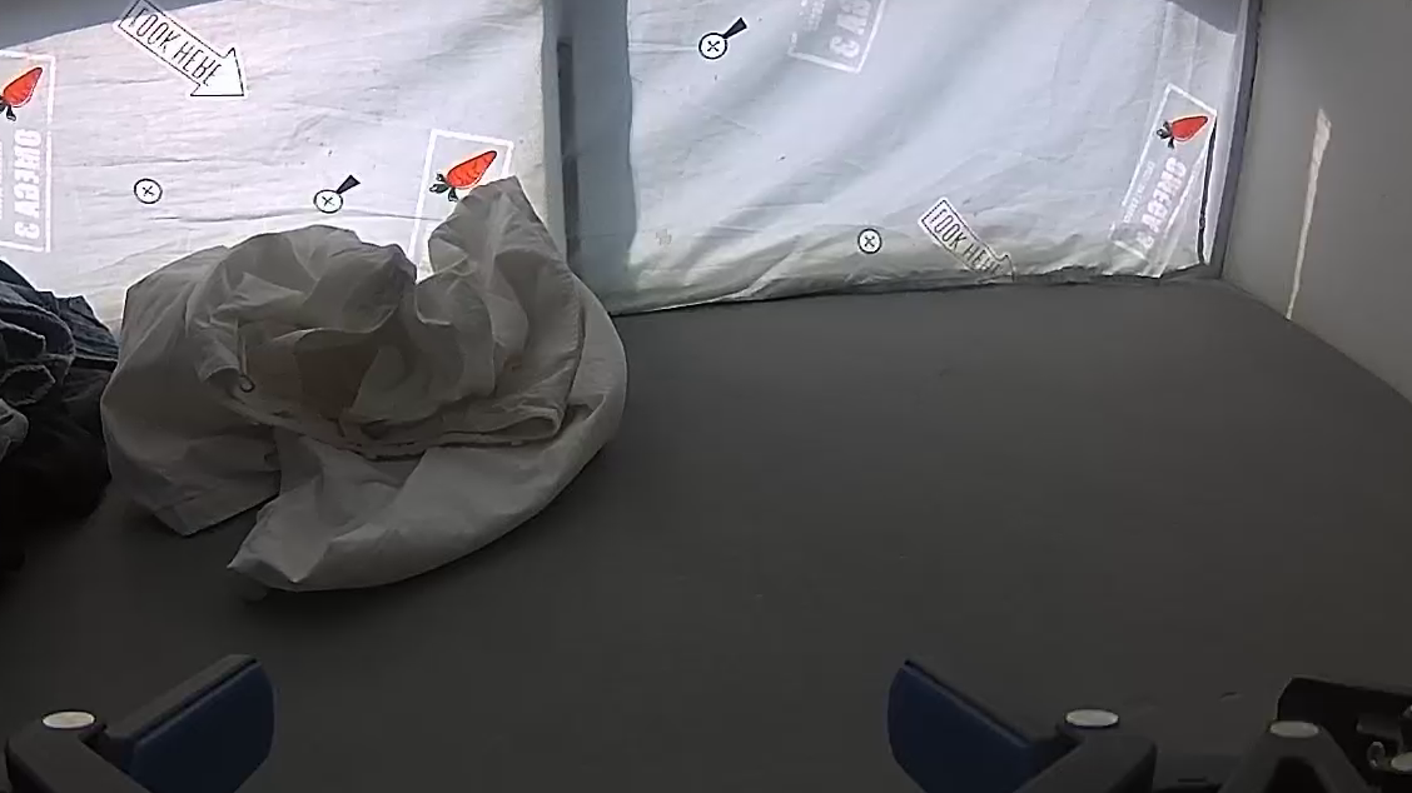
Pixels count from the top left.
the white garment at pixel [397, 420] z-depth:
69.5cm
